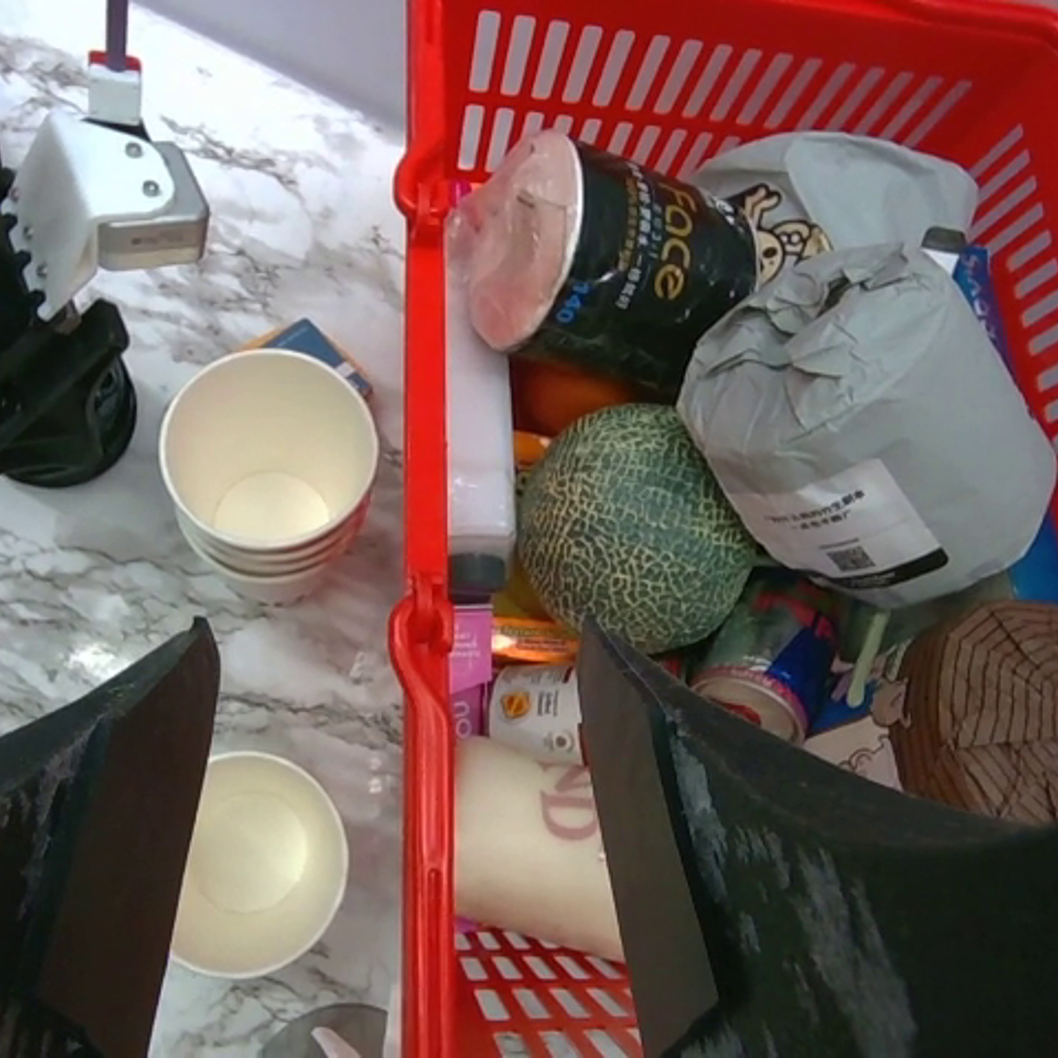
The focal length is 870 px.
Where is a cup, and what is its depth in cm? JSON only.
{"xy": [265, 865], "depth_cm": 40.2}
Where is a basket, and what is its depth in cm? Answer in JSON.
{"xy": [990, 87], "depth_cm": 42.3}
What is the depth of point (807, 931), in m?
0.060
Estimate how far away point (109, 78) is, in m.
0.307
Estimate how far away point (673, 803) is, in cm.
9.2
